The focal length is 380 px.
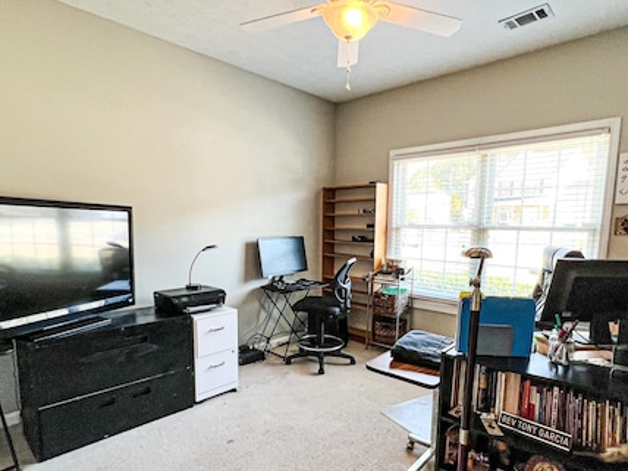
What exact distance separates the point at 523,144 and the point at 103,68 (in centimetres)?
336

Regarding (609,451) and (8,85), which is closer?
(609,451)

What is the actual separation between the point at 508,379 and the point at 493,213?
2.41m

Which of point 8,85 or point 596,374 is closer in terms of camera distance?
point 596,374

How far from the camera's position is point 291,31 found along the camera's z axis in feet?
9.78

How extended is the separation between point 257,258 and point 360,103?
2.14 metres

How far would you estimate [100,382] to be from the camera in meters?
2.27

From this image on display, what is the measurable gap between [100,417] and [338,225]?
3.10 meters

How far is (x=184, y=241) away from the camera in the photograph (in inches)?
132

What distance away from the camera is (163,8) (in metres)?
2.74

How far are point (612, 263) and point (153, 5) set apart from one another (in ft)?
9.90

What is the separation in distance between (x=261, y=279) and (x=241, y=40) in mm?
2144

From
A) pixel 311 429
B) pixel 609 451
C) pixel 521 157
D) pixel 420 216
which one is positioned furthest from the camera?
pixel 420 216

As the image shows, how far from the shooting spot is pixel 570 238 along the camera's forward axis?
3.06 m

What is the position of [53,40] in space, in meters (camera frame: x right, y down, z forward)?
(-1.70, -1.26, 2.68)

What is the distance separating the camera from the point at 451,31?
2.23 meters

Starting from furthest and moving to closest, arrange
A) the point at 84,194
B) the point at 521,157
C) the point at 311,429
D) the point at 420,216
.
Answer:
the point at 420,216, the point at 521,157, the point at 84,194, the point at 311,429

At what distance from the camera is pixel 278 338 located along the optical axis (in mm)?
4118

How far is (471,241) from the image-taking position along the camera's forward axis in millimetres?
3675

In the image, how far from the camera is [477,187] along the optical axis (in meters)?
3.60

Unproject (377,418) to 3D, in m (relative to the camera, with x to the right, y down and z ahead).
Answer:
(0.45, 1.28, 2.50)

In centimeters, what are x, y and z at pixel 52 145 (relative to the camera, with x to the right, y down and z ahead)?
(-174, -58, 266)

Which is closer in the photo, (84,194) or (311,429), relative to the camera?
(311,429)
